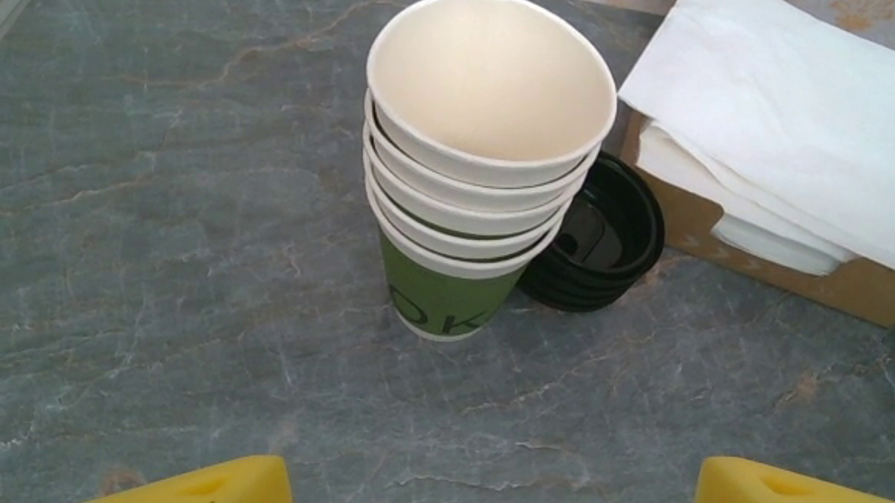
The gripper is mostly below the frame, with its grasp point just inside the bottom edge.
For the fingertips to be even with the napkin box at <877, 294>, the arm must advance 26 cm.
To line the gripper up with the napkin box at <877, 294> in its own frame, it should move 24 cm right and 11 cm down.
